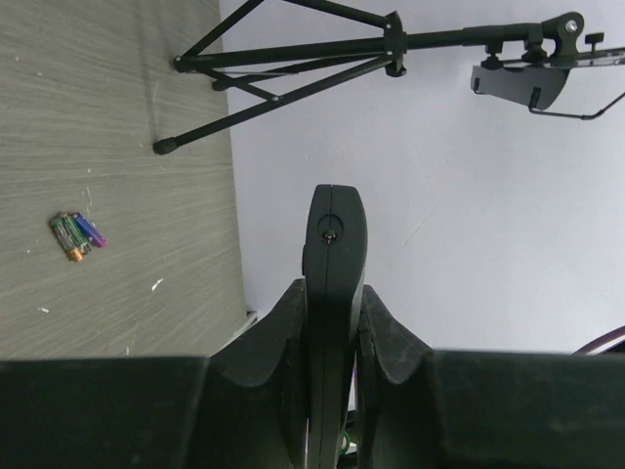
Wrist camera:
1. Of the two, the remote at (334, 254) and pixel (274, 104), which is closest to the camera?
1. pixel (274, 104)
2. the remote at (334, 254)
2
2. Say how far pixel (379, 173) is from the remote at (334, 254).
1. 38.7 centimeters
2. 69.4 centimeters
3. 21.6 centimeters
2
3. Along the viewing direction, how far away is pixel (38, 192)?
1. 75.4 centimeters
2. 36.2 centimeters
2
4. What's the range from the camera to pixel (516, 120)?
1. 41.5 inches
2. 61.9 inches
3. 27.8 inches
3
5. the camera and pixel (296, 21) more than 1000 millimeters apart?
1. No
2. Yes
1
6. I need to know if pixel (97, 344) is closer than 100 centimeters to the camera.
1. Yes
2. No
1
